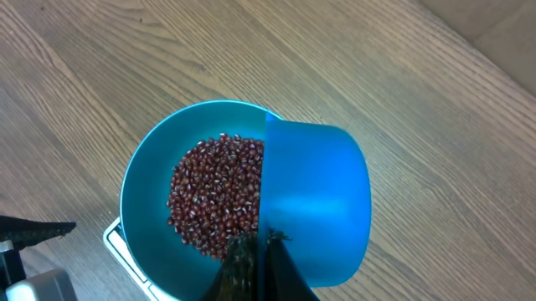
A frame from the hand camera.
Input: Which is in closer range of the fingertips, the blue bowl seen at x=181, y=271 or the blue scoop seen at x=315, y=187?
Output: the blue scoop
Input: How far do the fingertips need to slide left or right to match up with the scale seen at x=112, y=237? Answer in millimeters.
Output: About 172 millimetres to the left, I think.
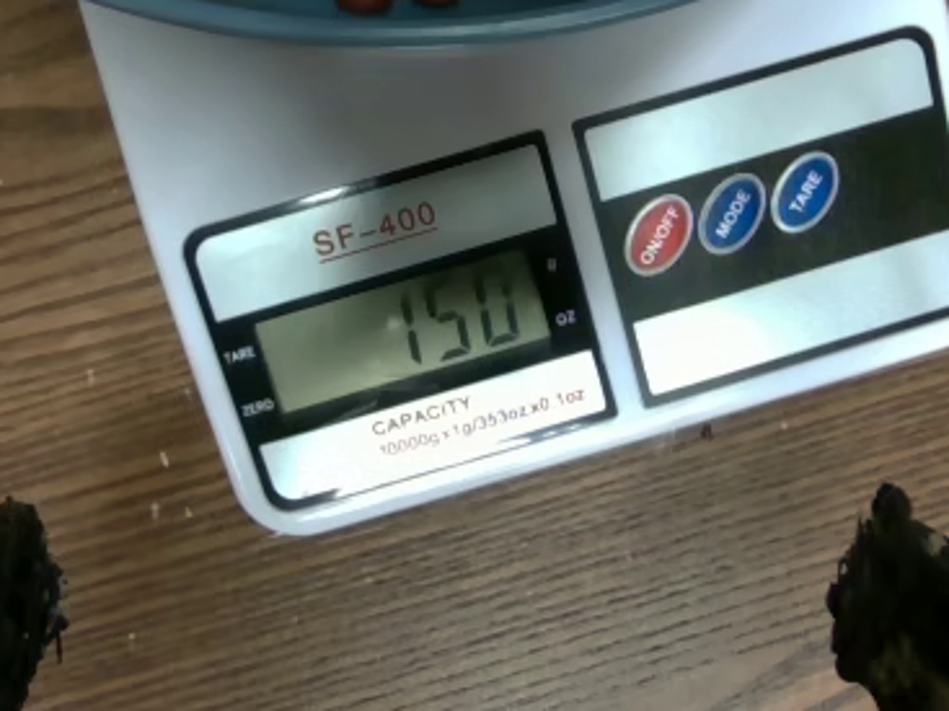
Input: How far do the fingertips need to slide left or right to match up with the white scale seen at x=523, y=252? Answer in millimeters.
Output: About 11 millimetres to the right, I think.
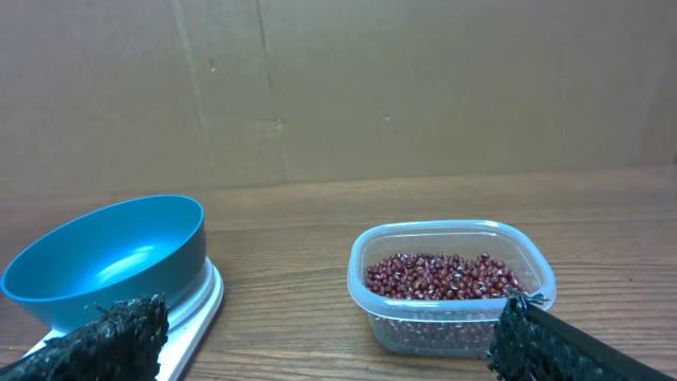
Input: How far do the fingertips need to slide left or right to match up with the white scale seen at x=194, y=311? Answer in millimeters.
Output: About 138 millimetres to the left, I think.
